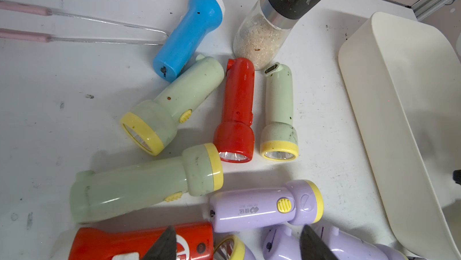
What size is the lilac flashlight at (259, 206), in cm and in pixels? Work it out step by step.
Actual span ≈ 12.1 cm
Edge pixels: (210, 211), (322, 200)
Span in the image = √((322 − 210)² + (211 − 200)²) = 113 px
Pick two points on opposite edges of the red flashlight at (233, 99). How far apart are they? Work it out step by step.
Actual span ≈ 11.8 cm
Edge pixels: (233, 162), (234, 59)
Span in the image = √((234 − 233)² + (162 − 59)²) = 103 px
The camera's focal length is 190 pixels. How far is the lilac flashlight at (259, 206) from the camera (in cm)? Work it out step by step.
Distance = focal length × actual span ÷ span in the image = 190 × 12.1 ÷ 113 = 20.3 cm
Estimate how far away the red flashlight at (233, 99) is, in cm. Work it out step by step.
Distance = focal length × actual span ÷ span in the image = 190 × 11.8 ÷ 103 = 21.8 cm
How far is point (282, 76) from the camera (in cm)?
25.6
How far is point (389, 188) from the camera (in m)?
0.276
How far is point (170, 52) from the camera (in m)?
0.206
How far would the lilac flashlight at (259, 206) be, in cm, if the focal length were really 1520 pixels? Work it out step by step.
Distance = focal length × actual span ÷ span in the image = 1520 × 12.1 ÷ 113 = 162.8 cm
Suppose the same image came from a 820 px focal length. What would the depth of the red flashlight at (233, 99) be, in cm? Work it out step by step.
Distance = focal length × actual span ÷ span in the image = 820 × 11.8 ÷ 103 = 93.9 cm
